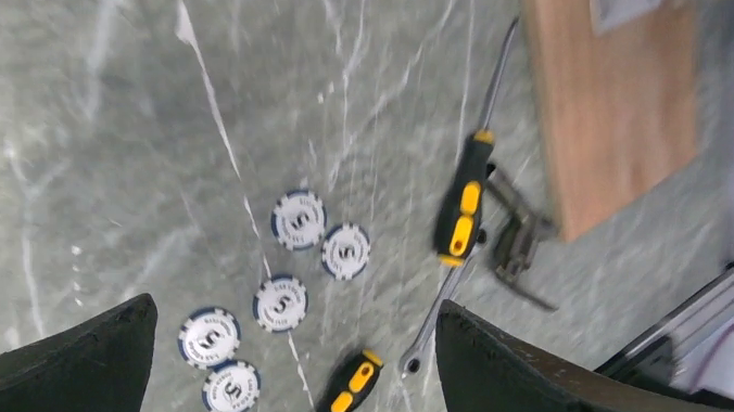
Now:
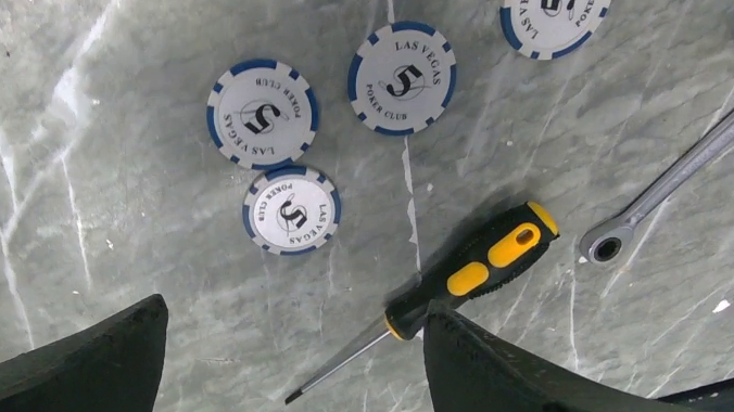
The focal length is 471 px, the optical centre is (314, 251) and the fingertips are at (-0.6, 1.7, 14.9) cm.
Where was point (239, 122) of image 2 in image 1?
[197, 344]
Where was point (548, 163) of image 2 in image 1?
[367, 326]
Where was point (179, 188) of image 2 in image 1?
[162, 390]
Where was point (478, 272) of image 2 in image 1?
[346, 398]
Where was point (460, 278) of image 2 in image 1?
[338, 404]
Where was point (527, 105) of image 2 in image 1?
[347, 301]
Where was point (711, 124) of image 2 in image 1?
[439, 289]
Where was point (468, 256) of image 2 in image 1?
[339, 389]
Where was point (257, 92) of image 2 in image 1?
[206, 326]
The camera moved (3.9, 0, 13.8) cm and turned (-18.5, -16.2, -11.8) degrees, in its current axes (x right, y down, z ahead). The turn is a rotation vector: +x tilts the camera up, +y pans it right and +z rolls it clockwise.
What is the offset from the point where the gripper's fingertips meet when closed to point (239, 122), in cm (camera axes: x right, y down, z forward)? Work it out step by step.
In image 1: (197, 344)
Lens distortion: small
With the camera's turn undone = (197, 344) rotated by (18.5, 16.2, 11.8) degrees = (333, 179)
Shift in x = 333 - 239 = 94 px
Pixels from centre = 333 - 314 = 19 px
Depth = (focal length × move right - pixels from centre × move ahead) / shift = (471 × 3.9 - 19 × 13.8) / 94 = (1836.9 - 262.2) / 94 = 1574.7 / 94 = 16.8 cm
Right of the camera = (x - centre x) × depth / focal length = (239 - 314) × 16.8 / 471 = -2.7 cm
Down from the camera = (y - centre y) × depth / focal length = (122 - 251) × 16.8 / 471 = -4.6 cm
Offset = (right, down, depth) - fingertips = (-2.7, -4.6, 16.8) - (-0.6, 1.7, 14.9) = (-2.1, -6.3, 1.9) cm
Is that point where the fingertips would close? no
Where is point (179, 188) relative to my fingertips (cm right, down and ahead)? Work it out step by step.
In image 1: (162, 390)
Lens distortion: small
With the camera's turn undone = (162, 390) rotated by (18.5, 16.2, 11.8) degrees = (295, 213)
Shift in x = 295 - 179 = 116 px
Pixels from centre = 295 - 314 = -19 px
Depth = (focal length × move right - pixels from centre × move ahead) / shift = (471 × 3.9 - (-19) × 13.8) / 116 = (1836.9 - (-262.2)) / 116 = 2099.1 / 116 = 18.1 cm
Right of the camera = (x - centre x) × depth / focal length = (179 - 314) × 18.1 / 471 = -5.2 cm
Down from the camera = (y - centre y) × depth / focal length = (188 - 251) × 18.1 / 471 = -2.4 cm
Offset = (right, down, depth) - fingertips = (-5.2, -2.4, 18.1) - (-0.6, 1.7, 14.9) = (-4.6, -4.1, 3.2) cm
Is that point where the fingertips would close? no
